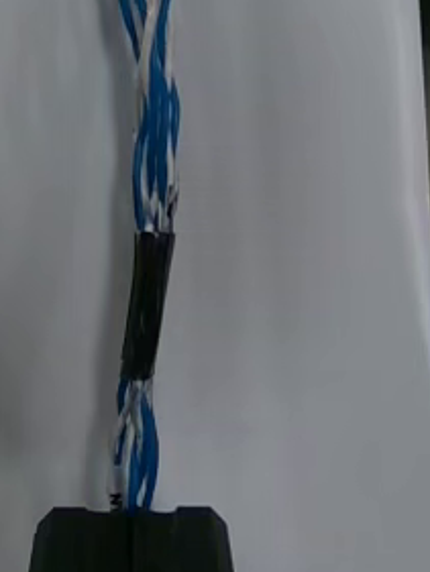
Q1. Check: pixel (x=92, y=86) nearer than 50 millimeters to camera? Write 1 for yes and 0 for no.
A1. 0

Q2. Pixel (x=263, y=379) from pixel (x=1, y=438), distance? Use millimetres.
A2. 40

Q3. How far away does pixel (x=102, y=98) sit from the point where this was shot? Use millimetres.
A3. 108

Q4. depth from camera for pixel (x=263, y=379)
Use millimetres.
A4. 127

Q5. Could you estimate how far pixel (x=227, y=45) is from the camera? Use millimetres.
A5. 109

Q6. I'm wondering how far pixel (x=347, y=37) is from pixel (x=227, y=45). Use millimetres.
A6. 18

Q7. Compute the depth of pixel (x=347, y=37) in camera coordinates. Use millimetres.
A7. 113

